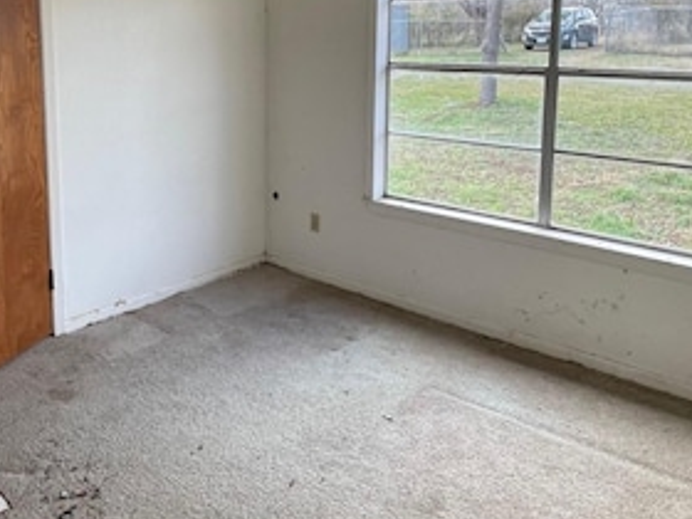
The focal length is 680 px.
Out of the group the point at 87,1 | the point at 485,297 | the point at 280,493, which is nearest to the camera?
the point at 280,493

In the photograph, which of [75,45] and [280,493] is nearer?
[280,493]

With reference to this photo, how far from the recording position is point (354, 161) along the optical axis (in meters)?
3.92

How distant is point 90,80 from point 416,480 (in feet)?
7.56

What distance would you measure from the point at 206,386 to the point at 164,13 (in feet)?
6.42

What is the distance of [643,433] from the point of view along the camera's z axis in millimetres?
2948

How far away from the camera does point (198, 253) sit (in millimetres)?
4099

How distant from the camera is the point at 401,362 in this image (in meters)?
3.36

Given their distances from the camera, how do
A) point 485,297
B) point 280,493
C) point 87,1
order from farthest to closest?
point 485,297, point 87,1, point 280,493

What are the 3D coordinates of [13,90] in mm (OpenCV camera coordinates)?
(-1499, -755, 2799)

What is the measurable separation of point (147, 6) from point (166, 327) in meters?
1.70

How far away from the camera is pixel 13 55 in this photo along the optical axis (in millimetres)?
2761

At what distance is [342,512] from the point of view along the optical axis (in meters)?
2.38

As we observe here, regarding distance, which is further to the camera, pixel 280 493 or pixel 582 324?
pixel 582 324

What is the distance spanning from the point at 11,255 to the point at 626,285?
273 cm

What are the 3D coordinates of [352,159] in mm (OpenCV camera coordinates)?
(13, -597, 3929)

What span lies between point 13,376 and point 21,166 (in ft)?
3.06

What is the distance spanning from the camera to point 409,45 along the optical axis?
3649 mm

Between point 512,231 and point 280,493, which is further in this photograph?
point 512,231

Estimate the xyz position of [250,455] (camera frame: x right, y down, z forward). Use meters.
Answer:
(-0.37, 0.68, 2.61)

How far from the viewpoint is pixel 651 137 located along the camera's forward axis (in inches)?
122

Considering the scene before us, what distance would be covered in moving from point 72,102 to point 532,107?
2.24m

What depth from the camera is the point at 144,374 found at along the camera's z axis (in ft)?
10.1
